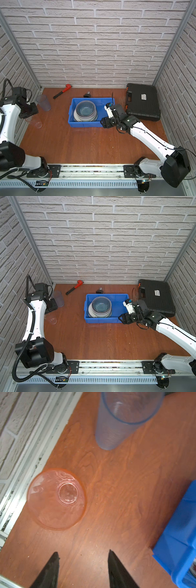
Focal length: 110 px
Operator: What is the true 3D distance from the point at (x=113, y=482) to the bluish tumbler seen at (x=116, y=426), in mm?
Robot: 152
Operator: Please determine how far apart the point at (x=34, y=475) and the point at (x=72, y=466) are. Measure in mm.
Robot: 107
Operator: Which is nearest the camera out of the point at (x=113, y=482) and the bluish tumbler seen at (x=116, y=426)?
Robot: bluish tumbler seen at (x=116, y=426)
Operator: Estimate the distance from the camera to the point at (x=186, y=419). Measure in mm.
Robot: 327
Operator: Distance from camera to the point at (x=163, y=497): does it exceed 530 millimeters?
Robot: No.
